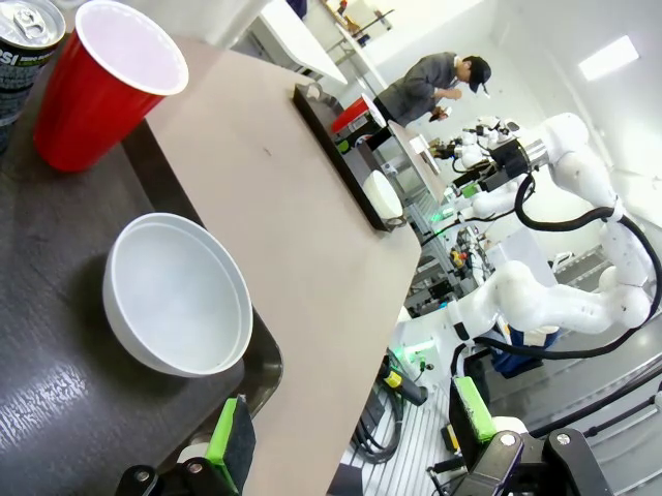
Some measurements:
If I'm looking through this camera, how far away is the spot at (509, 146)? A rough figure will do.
approx. 73 centimetres
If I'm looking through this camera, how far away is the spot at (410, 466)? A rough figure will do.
approx. 72 centimetres
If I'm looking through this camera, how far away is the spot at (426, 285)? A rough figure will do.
approx. 279 centimetres
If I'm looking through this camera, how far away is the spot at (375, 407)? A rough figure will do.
approx. 71 centimetres
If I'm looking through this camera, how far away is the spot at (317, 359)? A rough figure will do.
approx. 40 centimetres
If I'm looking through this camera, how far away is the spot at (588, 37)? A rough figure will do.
approx. 271 centimetres
